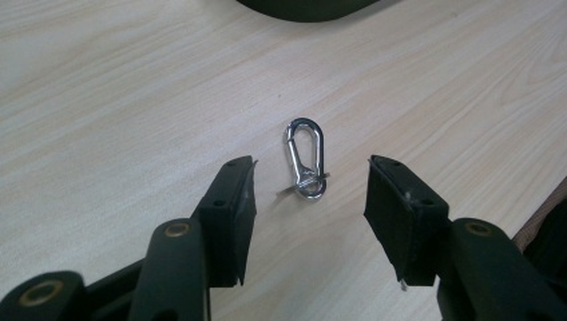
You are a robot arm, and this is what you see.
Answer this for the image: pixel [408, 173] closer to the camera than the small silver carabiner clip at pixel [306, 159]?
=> yes
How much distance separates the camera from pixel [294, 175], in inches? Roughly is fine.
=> around 7 in
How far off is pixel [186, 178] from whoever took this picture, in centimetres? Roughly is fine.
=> around 15 cm
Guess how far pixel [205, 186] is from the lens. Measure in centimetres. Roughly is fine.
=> around 15 cm
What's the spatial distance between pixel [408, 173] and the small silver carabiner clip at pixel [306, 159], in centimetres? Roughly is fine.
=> around 9 cm
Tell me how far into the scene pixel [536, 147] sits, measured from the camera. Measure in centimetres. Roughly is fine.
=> around 22 cm
